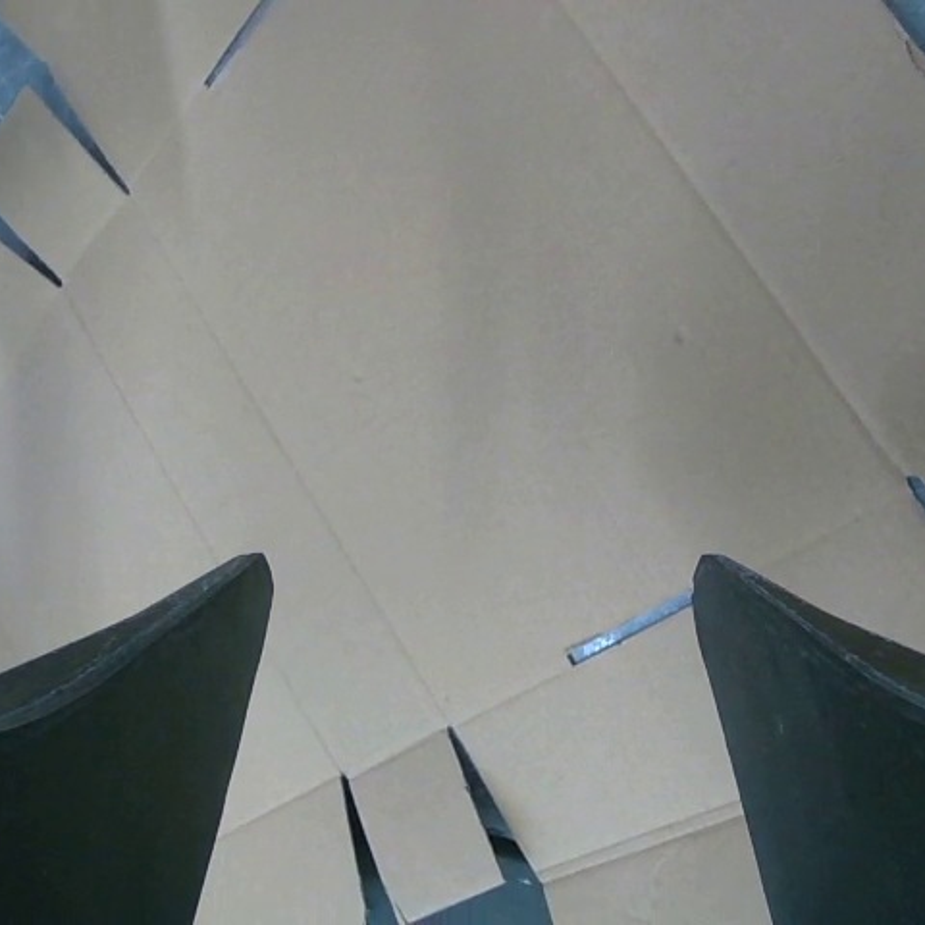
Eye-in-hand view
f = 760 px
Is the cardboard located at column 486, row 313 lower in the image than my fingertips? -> no
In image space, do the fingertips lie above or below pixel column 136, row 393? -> below
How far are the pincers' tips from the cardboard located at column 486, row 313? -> 12.5 centimeters
